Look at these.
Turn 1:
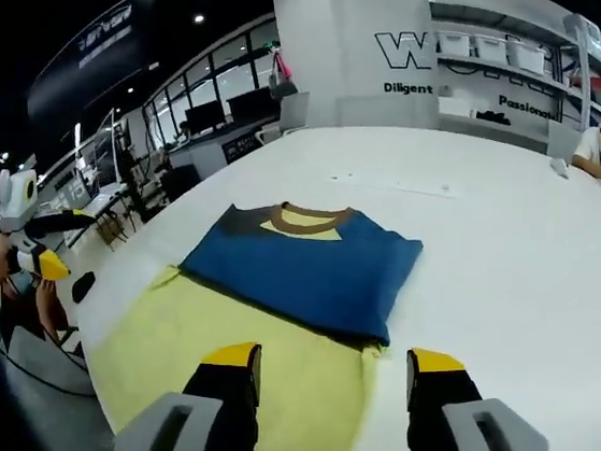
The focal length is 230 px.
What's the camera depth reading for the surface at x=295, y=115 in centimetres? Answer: 209.9 cm
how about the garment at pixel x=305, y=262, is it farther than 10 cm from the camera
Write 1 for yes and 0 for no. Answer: 1
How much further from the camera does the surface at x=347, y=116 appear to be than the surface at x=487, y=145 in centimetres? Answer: 51.9 cm
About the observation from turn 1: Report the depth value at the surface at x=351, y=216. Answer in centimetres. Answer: 32.8 cm
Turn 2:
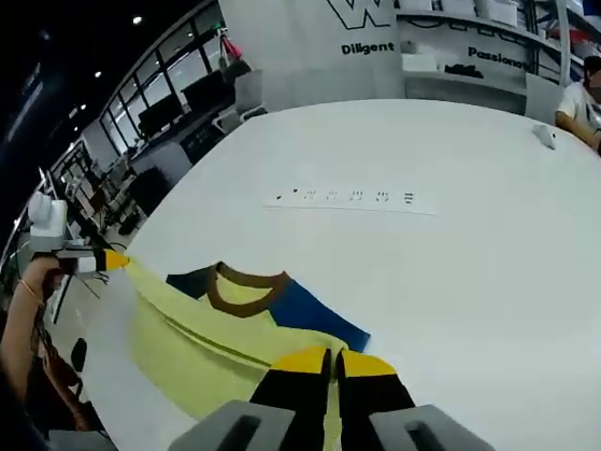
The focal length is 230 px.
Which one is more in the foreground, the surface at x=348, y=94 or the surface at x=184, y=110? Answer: the surface at x=348, y=94
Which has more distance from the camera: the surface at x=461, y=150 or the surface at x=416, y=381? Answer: the surface at x=461, y=150
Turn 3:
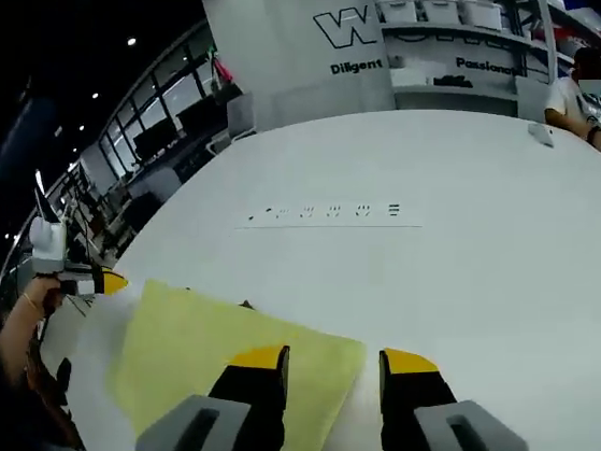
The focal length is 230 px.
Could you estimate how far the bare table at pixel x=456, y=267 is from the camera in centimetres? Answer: 18.8 cm
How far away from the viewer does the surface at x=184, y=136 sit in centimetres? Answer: 326.4 cm
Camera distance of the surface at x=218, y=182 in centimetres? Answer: 60.3 cm
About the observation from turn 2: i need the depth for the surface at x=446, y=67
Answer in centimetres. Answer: 120.1 cm
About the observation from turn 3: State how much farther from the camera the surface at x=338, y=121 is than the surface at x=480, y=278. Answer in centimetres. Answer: 54.8 cm
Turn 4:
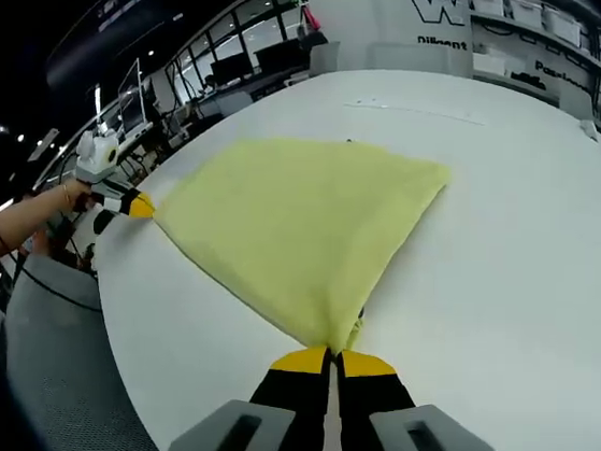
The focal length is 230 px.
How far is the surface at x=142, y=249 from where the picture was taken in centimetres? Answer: 26.7 cm
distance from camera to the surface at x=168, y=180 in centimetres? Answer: 43.0 cm
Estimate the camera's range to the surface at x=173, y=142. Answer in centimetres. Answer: 368.8 cm
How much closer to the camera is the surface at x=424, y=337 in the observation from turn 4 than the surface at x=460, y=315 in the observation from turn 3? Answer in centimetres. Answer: 4.6 cm
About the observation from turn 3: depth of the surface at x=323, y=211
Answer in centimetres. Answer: 33.0 cm
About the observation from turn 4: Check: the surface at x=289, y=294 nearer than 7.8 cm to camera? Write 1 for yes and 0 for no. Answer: 0
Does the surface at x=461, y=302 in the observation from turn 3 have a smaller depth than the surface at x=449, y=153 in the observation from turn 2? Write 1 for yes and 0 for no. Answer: 1
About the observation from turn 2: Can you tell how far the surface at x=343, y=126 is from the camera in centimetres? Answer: 58.6 cm
